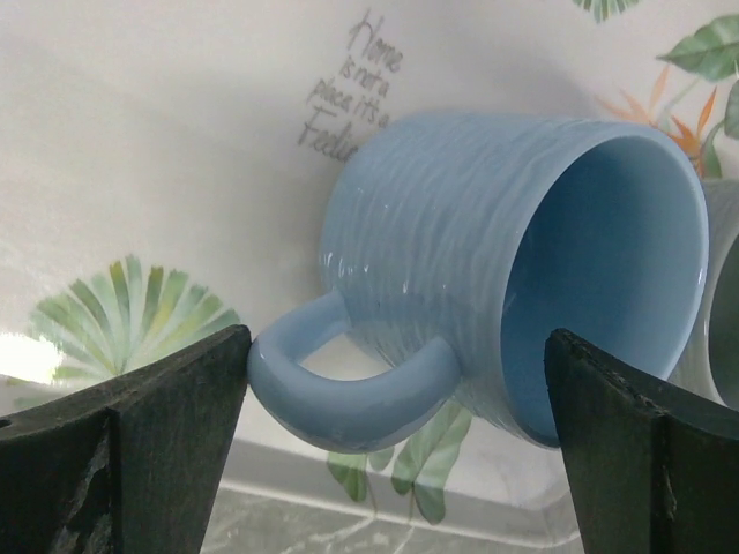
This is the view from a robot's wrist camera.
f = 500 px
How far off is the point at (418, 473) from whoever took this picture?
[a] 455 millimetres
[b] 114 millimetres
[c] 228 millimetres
[c] 228 millimetres
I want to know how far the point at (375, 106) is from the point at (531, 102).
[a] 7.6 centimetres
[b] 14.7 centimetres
[a] 7.6 centimetres
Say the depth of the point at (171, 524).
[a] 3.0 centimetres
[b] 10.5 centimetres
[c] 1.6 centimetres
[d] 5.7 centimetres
[b] 10.5 centimetres
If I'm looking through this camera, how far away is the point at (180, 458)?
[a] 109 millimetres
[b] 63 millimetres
[a] 109 millimetres
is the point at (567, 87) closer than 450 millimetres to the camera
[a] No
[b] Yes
[b] Yes
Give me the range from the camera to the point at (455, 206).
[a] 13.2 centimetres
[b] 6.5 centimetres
[a] 13.2 centimetres
